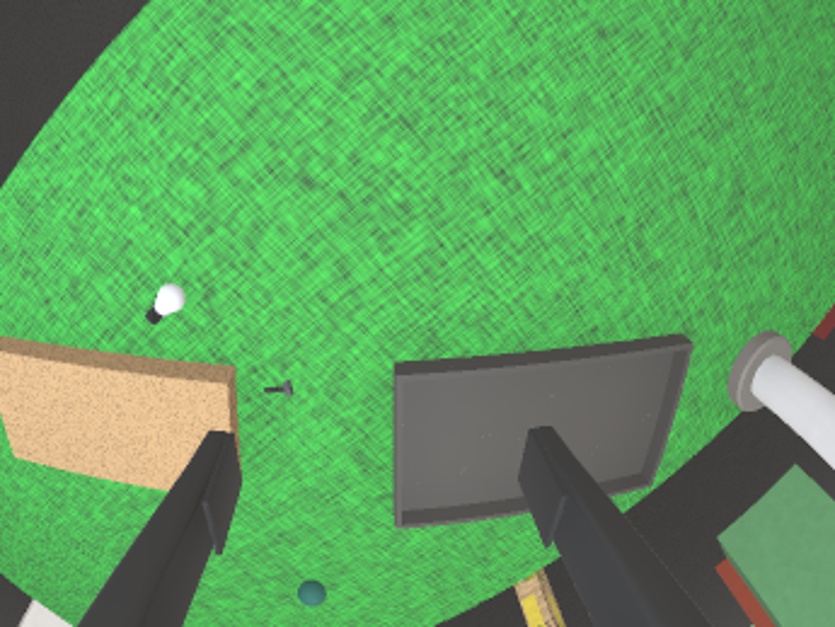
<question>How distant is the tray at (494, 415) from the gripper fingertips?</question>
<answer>Approximately 10.6 in</answer>
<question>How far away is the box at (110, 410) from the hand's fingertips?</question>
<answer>Approximately 11.6 in</answer>
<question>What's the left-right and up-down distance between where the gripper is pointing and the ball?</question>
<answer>Left 2.2 in, then down 13.6 in</answer>
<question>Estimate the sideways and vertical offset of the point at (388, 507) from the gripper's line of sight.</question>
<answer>Right 0.8 in, then down 9.3 in</answer>
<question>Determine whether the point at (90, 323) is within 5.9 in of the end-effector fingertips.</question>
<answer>No</answer>
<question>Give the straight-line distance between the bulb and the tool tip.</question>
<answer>Approximately 9.3 in</answer>
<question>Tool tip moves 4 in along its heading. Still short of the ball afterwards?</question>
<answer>Yes</answer>
